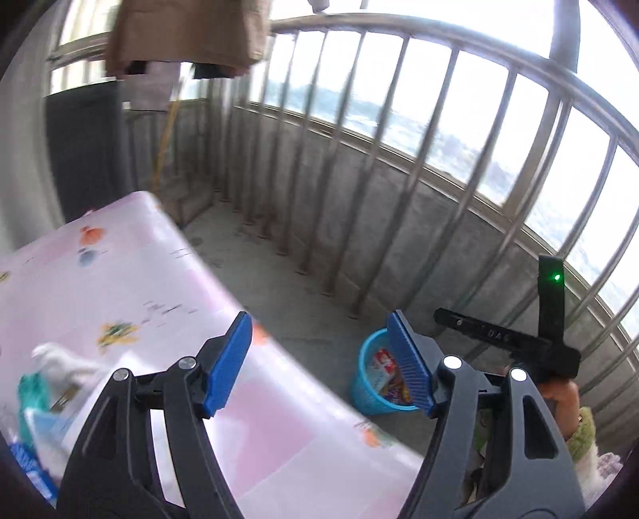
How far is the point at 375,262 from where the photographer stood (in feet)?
2.85

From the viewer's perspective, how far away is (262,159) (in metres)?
1.10

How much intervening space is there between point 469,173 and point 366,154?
340 mm

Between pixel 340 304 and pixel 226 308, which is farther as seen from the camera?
pixel 340 304

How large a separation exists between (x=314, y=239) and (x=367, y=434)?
87.3 cm

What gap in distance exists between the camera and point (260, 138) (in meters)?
1.06

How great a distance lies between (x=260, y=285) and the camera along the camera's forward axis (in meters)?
0.99

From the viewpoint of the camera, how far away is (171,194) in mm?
1140

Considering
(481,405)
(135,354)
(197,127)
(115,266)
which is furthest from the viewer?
(197,127)

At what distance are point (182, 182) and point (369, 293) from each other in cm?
121.6

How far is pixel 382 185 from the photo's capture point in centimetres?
75.7

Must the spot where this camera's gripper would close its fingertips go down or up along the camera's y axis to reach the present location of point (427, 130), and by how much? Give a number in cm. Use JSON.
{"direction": "up", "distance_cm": 37.3}

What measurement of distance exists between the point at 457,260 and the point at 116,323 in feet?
2.71

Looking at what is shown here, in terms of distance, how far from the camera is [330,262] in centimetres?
101.0

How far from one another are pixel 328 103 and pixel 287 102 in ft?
0.71

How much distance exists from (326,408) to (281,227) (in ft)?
3.26

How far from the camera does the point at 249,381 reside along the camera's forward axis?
9.52 inches

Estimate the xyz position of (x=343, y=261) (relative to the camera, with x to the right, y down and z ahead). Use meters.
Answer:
(0.094, 0.030, 0.985)

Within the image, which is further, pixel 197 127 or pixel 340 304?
pixel 197 127

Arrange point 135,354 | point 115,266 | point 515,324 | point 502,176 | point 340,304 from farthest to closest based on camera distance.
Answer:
point 340,304, point 515,324, point 502,176, point 115,266, point 135,354

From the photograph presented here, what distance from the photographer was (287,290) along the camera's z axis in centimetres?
99.8

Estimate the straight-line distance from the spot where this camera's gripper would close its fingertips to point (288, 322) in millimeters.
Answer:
789

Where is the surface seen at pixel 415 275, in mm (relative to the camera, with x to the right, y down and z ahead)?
(326, 73, 795)

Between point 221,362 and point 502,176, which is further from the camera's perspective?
point 502,176

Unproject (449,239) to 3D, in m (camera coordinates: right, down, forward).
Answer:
(0.385, -0.043, 0.661)

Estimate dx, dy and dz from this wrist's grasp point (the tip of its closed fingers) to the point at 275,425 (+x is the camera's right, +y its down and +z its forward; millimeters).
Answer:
(-46, 145, 77)

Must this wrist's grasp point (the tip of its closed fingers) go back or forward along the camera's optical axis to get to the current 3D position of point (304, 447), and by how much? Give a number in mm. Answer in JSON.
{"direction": "forward", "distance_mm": 64}
